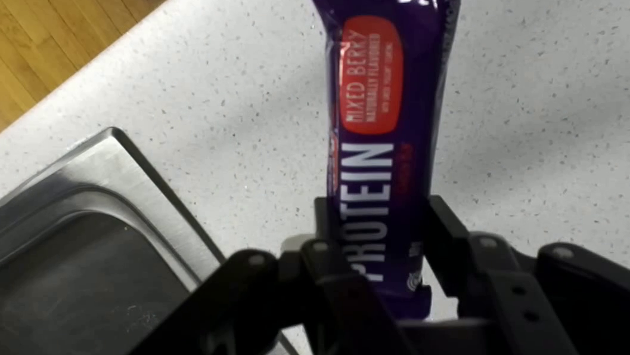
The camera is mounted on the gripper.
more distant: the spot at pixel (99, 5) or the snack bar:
spot at pixel (99, 5)
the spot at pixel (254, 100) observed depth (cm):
29.5
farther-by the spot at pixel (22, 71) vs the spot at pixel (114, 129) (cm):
92.0
